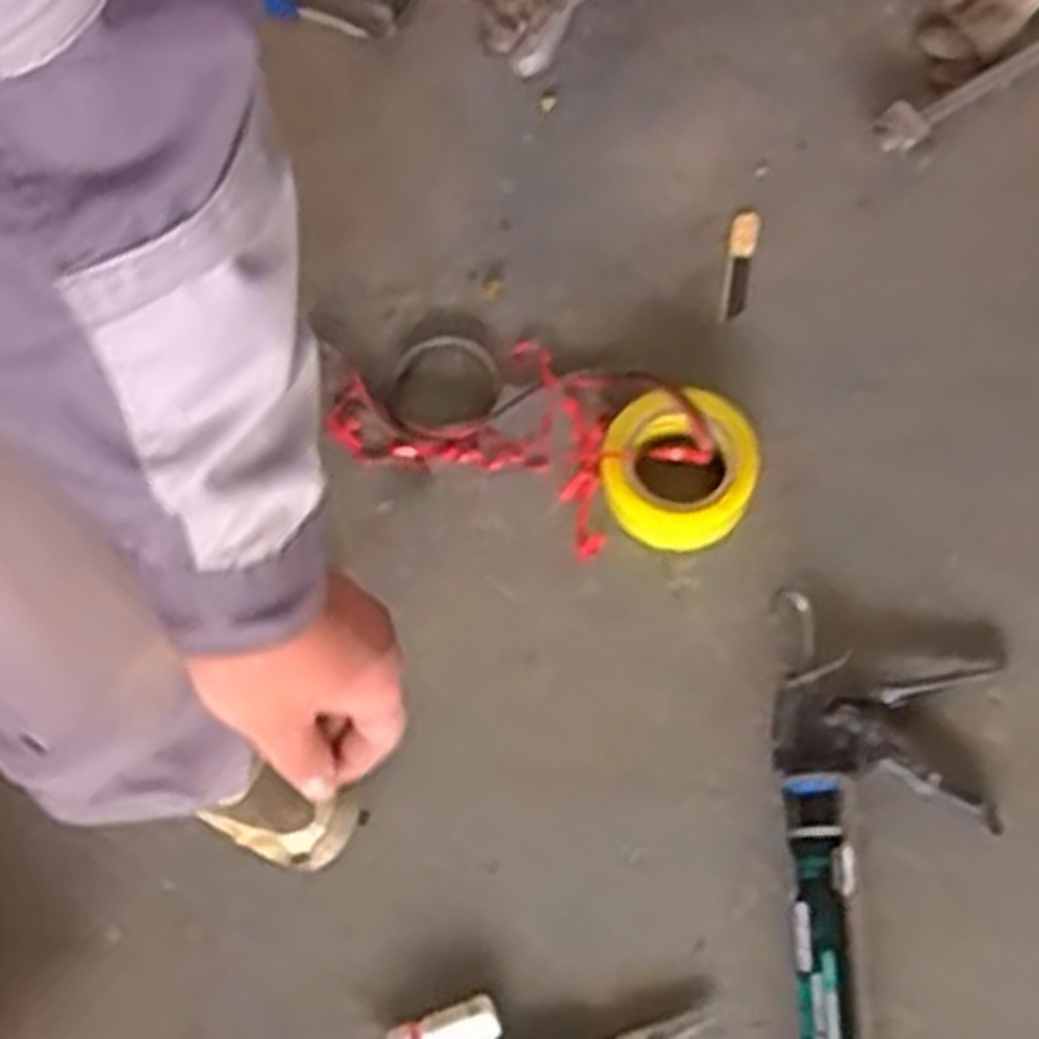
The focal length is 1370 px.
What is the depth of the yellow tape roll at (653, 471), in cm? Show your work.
Edge pixels: (685, 387), (684, 554)
Real size across the view ≈ 12.7 cm
Apparent size = √((685 − 684)² + (554 − 387)²) = 167 px
Distance from the camera = focal length × real size / apparent size = 1370 × 12.7 / 167 = 104.2 cm
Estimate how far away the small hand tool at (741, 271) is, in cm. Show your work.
Edge pixels: (748, 207), (728, 322)
Real size across the view ≈ 9.7 cm
Apparent size = √((748 − 728)² + (322 − 207)²) = 117 px
Distance from the camera = focal length × real size / apparent size = 1370 × 9.7 / 117 = 113.6 cm
